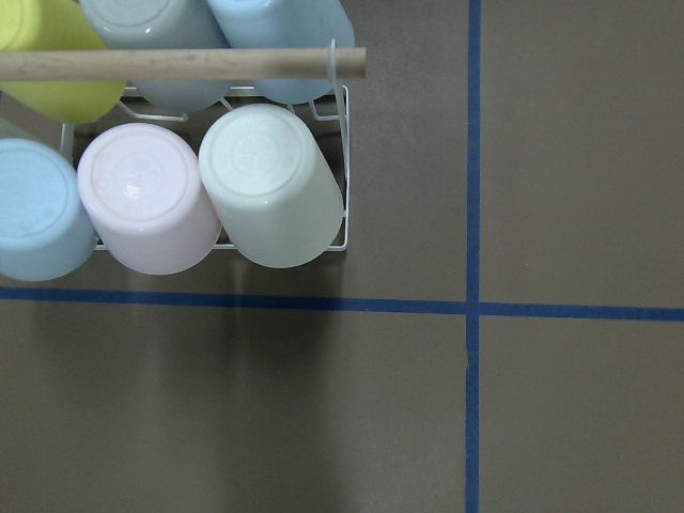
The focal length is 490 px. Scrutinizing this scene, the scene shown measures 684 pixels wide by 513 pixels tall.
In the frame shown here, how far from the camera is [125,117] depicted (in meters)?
0.404

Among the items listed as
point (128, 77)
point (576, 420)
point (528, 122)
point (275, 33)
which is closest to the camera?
point (128, 77)

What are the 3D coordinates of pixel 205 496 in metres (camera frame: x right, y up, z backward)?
(-0.102, -0.179, -0.365)

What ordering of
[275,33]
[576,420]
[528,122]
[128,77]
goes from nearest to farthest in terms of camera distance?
[128,77]
[275,33]
[576,420]
[528,122]

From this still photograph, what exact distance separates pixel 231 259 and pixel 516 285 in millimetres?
223

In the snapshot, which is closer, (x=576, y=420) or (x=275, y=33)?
(x=275, y=33)

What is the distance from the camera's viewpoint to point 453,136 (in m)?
0.398

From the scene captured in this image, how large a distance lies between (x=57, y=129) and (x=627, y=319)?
477 millimetres

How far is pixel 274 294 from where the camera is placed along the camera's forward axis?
15.12 inches

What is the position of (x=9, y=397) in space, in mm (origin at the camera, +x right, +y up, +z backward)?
(-257, -109, -378)

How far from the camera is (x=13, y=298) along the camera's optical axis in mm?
389

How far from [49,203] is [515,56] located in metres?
0.358

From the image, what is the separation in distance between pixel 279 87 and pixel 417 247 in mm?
165

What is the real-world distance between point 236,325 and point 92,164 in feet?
0.595

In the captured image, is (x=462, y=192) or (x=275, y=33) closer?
(x=275, y=33)

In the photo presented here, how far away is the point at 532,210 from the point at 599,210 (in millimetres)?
52

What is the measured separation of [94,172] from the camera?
23.3 cm

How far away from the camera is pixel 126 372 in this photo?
379 millimetres

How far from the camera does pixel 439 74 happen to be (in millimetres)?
406

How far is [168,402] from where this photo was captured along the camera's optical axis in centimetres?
37.5

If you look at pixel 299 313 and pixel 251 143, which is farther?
pixel 299 313

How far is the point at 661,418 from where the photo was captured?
36.5cm

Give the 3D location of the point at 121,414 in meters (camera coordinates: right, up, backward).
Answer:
(-0.168, -0.121, -0.375)
